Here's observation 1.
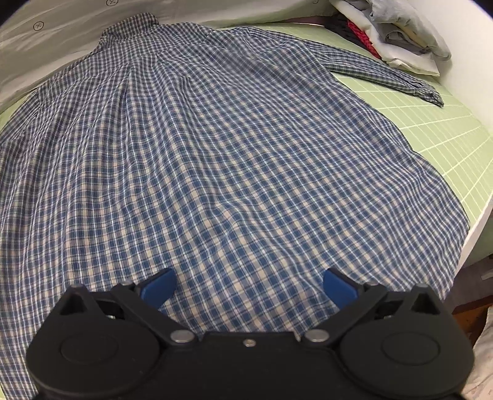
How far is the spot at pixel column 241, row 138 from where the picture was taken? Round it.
Looks like 22cm.
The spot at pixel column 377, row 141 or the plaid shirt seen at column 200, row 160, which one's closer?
The plaid shirt seen at column 200, row 160, I think.
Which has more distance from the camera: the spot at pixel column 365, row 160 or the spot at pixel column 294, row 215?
That's the spot at pixel column 365, row 160.
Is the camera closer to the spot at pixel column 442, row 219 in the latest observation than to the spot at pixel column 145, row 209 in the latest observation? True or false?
false
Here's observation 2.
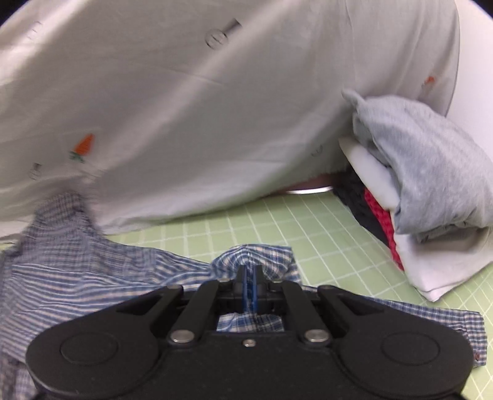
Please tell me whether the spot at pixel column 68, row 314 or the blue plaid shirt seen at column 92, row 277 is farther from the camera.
The blue plaid shirt seen at column 92, row 277 is farther.
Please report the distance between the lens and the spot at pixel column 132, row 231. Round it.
Roughly 36cm from the viewpoint.
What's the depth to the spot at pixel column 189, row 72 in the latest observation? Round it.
Depth: 26cm.
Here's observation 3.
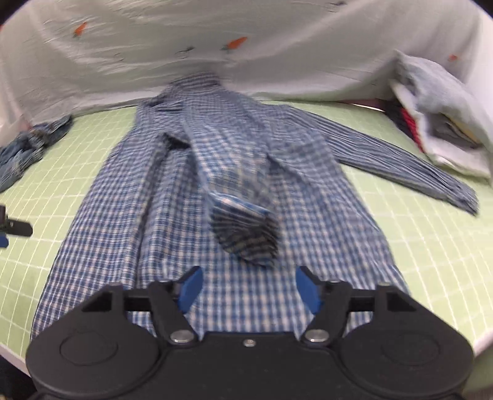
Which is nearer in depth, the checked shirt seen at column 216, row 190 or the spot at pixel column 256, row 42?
The checked shirt seen at column 216, row 190 is the nearer one.
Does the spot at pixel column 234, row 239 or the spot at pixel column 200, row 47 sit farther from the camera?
I'd go with the spot at pixel column 200, row 47.
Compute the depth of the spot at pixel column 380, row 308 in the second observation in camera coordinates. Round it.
7cm or so.
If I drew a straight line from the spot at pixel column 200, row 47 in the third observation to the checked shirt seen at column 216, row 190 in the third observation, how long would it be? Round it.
roughly 51cm
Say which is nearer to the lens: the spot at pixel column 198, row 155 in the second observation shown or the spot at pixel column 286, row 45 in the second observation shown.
Going with the spot at pixel column 286, row 45 in the second observation shown.
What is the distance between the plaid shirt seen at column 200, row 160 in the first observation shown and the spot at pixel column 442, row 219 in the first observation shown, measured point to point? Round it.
I'd say 26cm.
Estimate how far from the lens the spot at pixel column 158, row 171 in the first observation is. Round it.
18cm or so.
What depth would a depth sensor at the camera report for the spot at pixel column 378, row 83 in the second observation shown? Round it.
About 31cm.
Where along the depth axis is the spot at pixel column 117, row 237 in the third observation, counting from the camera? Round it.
Depth: 23cm.
